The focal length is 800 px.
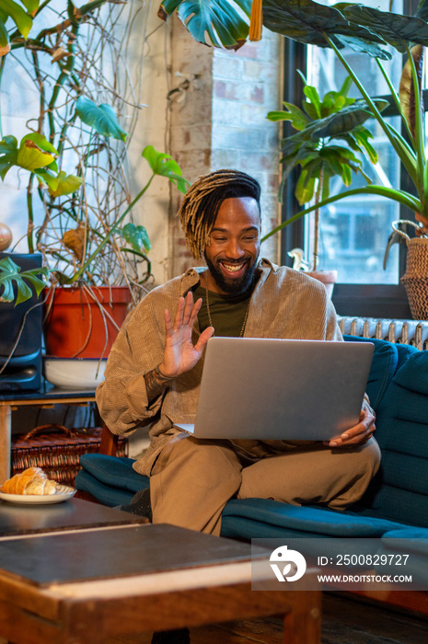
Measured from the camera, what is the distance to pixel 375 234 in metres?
3.12

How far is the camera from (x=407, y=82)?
2.54m

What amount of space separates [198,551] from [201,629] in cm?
100

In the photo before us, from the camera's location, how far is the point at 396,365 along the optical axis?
2197 millimetres

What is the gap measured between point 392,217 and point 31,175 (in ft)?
4.45

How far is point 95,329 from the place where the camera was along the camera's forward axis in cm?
273

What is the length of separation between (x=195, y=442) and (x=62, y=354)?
1.00m

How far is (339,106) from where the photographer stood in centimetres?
290

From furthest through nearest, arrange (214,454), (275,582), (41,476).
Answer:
(214,454)
(41,476)
(275,582)

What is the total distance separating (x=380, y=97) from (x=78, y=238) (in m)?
1.27

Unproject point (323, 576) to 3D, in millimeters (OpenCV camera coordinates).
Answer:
(221, 514, 1617)

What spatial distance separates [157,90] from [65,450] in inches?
63.9

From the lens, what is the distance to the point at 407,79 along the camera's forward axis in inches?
100

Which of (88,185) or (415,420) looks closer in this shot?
(415,420)

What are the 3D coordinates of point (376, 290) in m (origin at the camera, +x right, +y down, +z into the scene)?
(0.63, -0.12, 3.08)

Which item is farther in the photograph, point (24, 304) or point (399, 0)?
point (399, 0)

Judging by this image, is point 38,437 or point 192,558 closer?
point 192,558

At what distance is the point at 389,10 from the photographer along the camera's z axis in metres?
2.81

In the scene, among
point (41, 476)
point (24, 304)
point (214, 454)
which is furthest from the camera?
point (24, 304)

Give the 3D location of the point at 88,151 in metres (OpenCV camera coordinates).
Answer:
(-0.47, -0.64, 2.99)

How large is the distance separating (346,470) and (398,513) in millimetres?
199

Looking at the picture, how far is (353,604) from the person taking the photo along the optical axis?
222 cm

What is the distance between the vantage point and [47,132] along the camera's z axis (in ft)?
10.1
